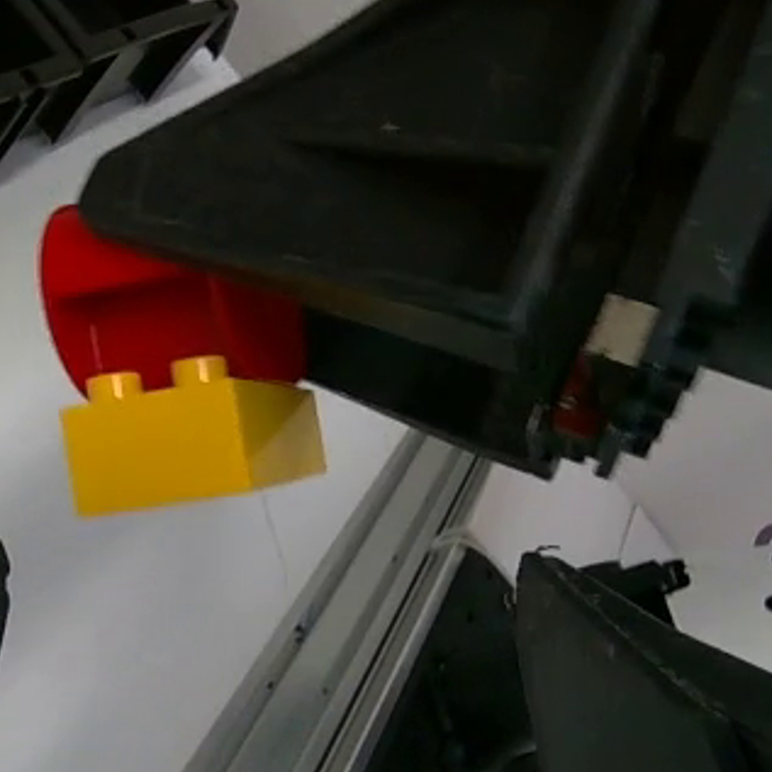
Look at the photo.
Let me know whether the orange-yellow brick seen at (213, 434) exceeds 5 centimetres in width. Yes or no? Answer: No
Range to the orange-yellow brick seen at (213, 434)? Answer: 15.3 centimetres
